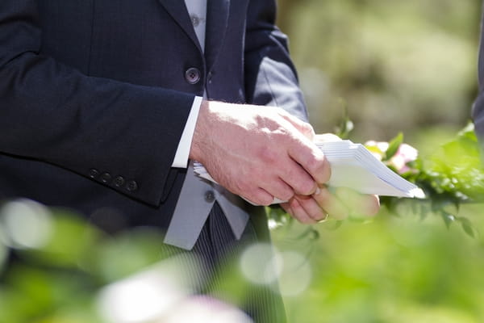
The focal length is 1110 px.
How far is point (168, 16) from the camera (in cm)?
105.3
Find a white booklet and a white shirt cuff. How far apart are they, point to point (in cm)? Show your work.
White booklet: at (355, 171), depth ≈ 97.9 cm
White shirt cuff: at (187, 136), depth ≈ 99.6 cm
Offset across the image ≈ 15.3 cm
Depth offset = 99.6 - 97.9 = 1.7 cm
Distance = sqrt(offset across the image^2 + depth offset^2) = sqrt(15.3^2 + 1.7^2) = 15.4 cm
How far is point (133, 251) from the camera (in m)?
0.64
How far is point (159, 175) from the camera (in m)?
1.00
